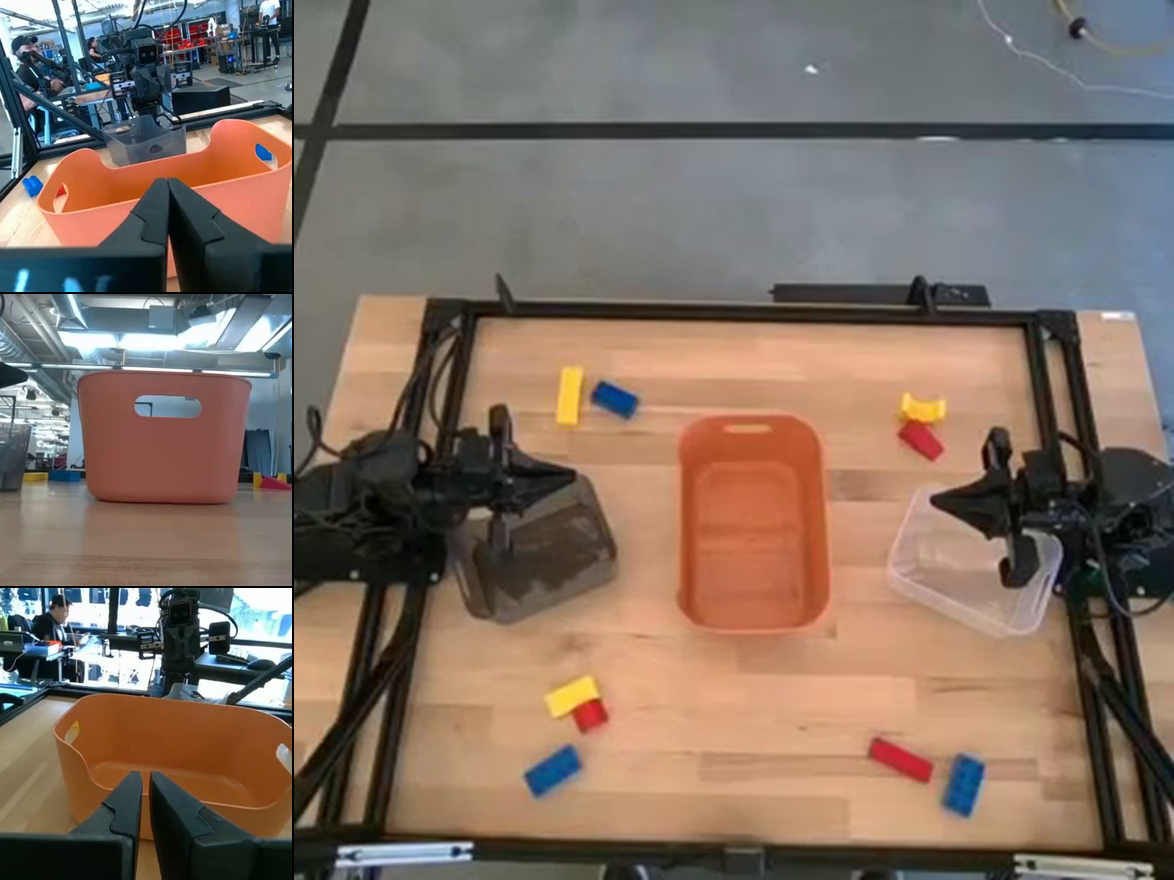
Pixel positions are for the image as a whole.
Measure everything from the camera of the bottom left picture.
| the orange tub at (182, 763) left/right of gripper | Right. |
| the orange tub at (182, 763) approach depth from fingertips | 0.290 m. |
